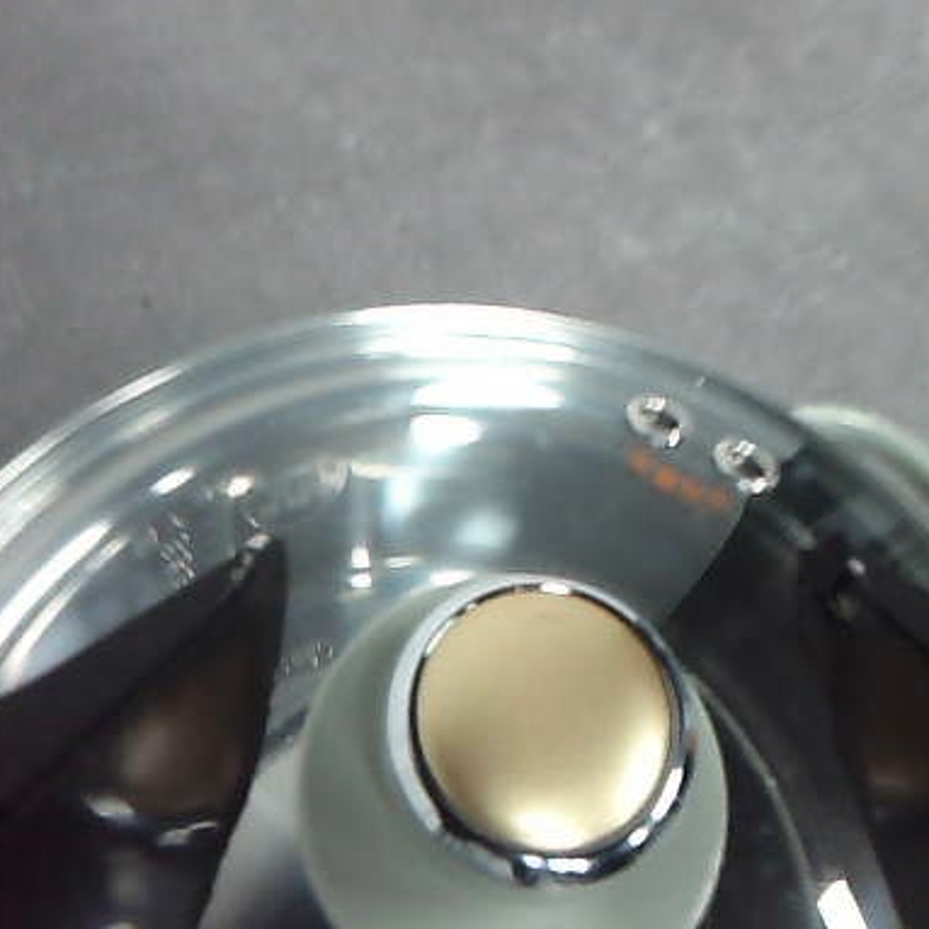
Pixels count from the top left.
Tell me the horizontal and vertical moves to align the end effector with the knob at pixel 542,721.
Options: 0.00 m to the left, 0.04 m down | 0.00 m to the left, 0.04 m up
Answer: 0.00 m to the left, 0.04 m down
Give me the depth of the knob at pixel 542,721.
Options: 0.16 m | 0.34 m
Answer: 0.16 m
